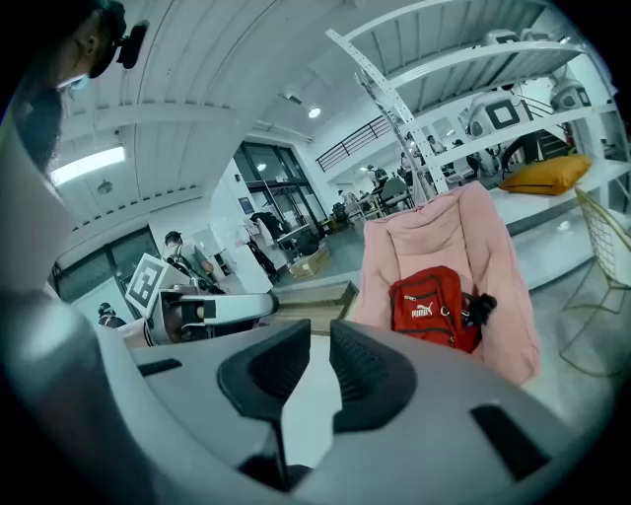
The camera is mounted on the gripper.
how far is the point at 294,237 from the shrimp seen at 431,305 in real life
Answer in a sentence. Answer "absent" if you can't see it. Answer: absent
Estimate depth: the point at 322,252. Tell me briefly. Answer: 2.69 meters or so.
